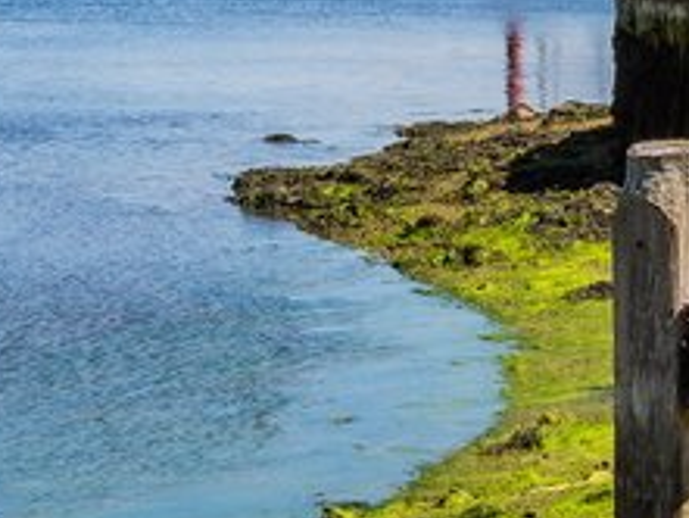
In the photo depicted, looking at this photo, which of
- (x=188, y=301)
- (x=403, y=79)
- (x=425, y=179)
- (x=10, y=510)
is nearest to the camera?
(x=10, y=510)

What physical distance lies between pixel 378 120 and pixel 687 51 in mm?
14736

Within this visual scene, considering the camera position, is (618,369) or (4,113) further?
(4,113)

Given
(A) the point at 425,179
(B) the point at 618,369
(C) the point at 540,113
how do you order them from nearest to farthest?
1. (B) the point at 618,369
2. (A) the point at 425,179
3. (C) the point at 540,113

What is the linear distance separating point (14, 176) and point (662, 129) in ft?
38.9

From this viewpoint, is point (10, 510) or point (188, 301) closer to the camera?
point (10, 510)

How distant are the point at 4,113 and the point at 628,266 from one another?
42350 millimetres

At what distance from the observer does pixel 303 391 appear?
2701cm

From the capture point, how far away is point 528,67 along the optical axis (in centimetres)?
5928

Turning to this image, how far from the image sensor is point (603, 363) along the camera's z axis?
26941mm

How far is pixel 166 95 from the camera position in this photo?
55.1 meters

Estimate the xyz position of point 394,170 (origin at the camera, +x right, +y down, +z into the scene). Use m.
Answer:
(0.66, -1.17, 40.22)

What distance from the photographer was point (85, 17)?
75569 millimetres

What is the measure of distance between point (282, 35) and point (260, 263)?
113ft

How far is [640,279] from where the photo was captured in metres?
11.0

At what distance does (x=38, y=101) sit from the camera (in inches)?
2154

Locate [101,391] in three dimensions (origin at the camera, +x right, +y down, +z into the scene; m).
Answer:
(-2.18, 1.19, 27.24)

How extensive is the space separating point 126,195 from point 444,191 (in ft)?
17.9

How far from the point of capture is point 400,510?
21.4m

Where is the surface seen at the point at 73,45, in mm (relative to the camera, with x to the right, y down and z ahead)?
(-6001, -4725, 67046)

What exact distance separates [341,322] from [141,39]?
38306 millimetres

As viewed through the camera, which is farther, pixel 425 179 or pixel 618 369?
pixel 425 179

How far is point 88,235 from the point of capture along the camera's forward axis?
37416 mm
